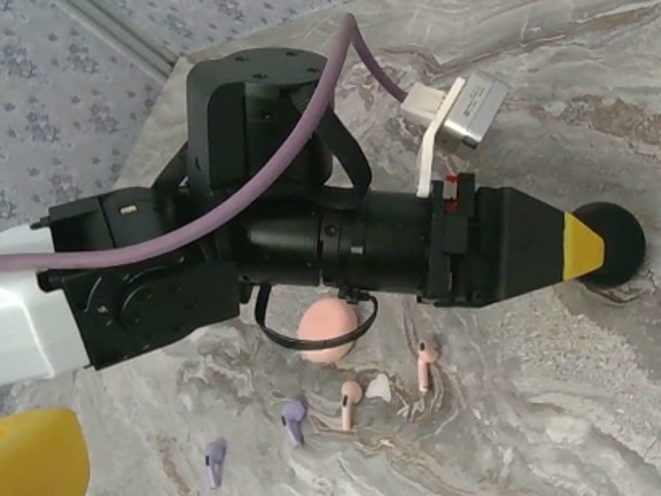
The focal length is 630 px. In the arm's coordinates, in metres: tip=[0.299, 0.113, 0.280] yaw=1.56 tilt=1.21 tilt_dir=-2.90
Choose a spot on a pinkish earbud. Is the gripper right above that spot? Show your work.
Pinkish earbud: at (428, 353)
Spot straight below the gripper: below the picture
Error right in the picture: about -0.136 m
Error up in the picture: about 0.148 m
Picture right, in the arm's axes = (cos(yaw), sin(yaw)) = (cos(1.56), sin(1.56)) = (0.011, 1.000)
Picture up, in the arm's axes = (-sin(yaw), cos(yaw)) = (-1.000, 0.011)
Move = error right * picture right + error up * picture up = -0.136 * (0.011, 1.000) + 0.148 * (-1.000, 0.011) = (-0.149, -0.134) m
Target = tip + move = (0.299, 0.113) + (-0.149, -0.134) = (0.150, -0.021) m
Distance to move = sqrt((-0.149)^2 + (-0.134)^2) = 0.200 m
Lined up (within 0.02 m)? 0.200 >= 0.02, so no
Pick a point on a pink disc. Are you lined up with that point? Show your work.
Pink disc: at (328, 318)
Spot straight below the gripper: below the picture
Error right in the picture: about -0.211 m
Error up in the picture: about 0.192 m
Picture right, in the arm's axes = (cos(yaw), sin(yaw)) = (cos(1.56), sin(1.56)) = (0.011, 1.000)
Picture up, in the arm's axes = (-sin(yaw), cos(yaw)) = (-1.000, 0.011)
Move = error right * picture right + error up * picture up = -0.211 * (0.011, 1.000) + 0.192 * (-1.000, 0.011) = (-0.194, -0.209) m
Target = tip + move = (0.299, 0.113) + (-0.194, -0.209) = (0.105, -0.096) m
Distance to move = sqrt((-0.194)^2 + (-0.209)^2) = 0.285 m
Lined up (within 0.02 m)? 0.285 >= 0.02, so no
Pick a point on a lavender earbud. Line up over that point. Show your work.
Lavender earbud: at (293, 411)
Spot straight below the gripper: below the picture
Error right in the picture: about -0.251 m
Error up in the picture: about 0.136 m
Picture right, in the arm's axes = (cos(yaw), sin(yaw)) = (cos(1.56), sin(1.56)) = (0.011, 1.000)
Picture up, in the arm's axes = (-sin(yaw), cos(yaw)) = (-1.000, 0.011)
Move = error right * picture right + error up * picture up = -0.251 * (0.011, 1.000) + 0.136 * (-1.000, 0.011) = (-0.139, -0.250) m
Target = tip + move = (0.299, 0.113) + (-0.139, -0.250) = (0.160, -0.137) m
Distance to move = sqrt((-0.139)^2 + (-0.250)^2) = 0.286 m
Lined up before the move (within 0.02 m)? 0.286 >= 0.02, so no
